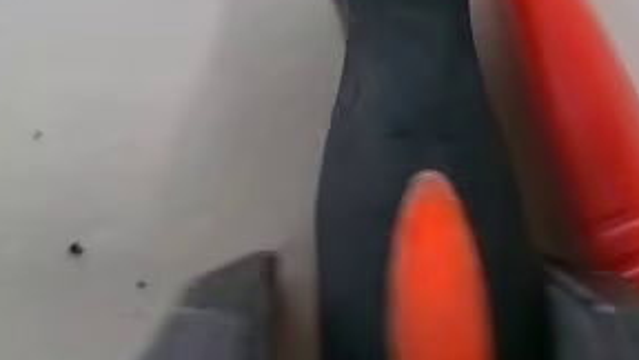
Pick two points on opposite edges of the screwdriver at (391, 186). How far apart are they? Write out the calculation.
Physical span: about 2.0 cm
Endpoints: (319, 189), (514, 183)
Apparent span = sqrt((514 - 319)^2 + (189 - 183)^2) = 195 px
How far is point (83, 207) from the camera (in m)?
0.100
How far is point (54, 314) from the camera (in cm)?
9.6
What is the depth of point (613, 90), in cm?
10.1
